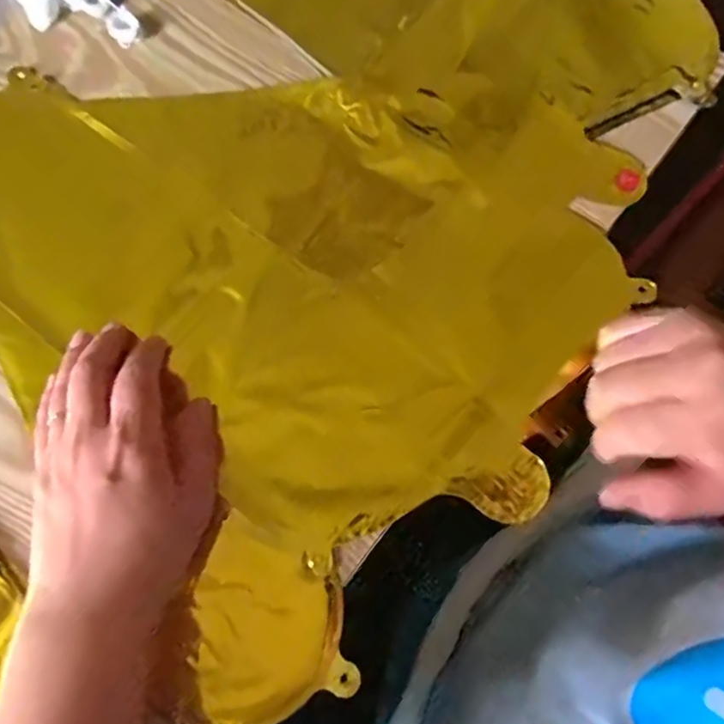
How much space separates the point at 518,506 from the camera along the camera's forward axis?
1.020 ft

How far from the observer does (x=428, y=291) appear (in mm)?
355

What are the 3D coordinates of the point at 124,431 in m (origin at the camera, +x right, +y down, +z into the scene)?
(-0.108, 0.032, 0.282)

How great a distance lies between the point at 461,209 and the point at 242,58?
182 millimetres

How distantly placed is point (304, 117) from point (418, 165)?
3.14 inches

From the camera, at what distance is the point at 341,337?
1.127 feet

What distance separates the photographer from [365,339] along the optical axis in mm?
343

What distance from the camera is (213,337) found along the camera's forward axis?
1.138ft

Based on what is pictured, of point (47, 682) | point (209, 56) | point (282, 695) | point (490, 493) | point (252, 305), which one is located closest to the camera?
point (47, 682)

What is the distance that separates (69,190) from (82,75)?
90mm

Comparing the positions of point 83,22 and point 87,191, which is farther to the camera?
point 83,22

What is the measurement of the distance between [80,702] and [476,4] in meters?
0.448

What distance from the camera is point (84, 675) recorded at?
24.5 centimetres

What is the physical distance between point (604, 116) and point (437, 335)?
0.185 meters

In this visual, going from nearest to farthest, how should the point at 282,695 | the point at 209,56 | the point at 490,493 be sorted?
the point at 282,695 < the point at 490,493 < the point at 209,56

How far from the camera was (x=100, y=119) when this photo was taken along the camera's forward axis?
0.398 metres

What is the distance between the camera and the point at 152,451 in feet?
0.940

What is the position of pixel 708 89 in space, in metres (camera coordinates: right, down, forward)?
(0.221, -0.173, 0.398)

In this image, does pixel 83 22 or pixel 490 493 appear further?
pixel 83 22

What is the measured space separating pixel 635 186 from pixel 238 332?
255mm

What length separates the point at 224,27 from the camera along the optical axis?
42.3cm

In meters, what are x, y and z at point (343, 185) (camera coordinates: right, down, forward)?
(-0.011, -0.106, 0.375)

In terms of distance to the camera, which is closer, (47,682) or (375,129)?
(47,682)
